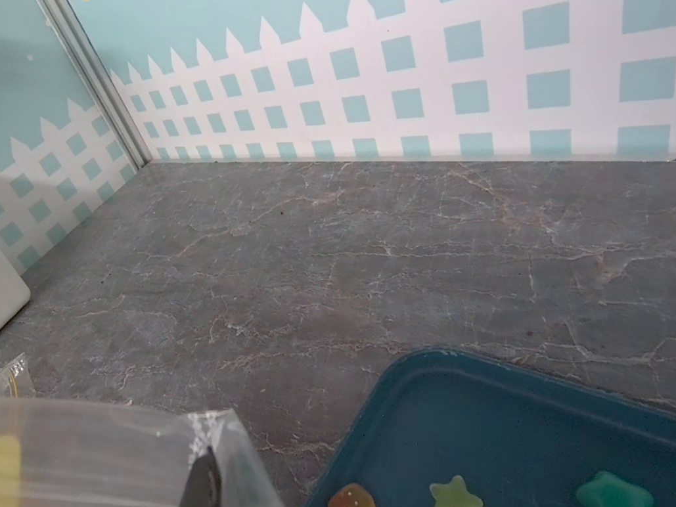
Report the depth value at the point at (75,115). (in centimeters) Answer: 69.6 cm.
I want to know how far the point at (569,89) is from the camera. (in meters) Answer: 0.435 m.
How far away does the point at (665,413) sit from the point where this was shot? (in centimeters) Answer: 24.8 cm.
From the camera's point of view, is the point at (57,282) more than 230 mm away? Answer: Yes.
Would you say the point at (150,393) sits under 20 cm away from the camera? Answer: No.
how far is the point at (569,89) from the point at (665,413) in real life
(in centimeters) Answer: 27.5 cm.
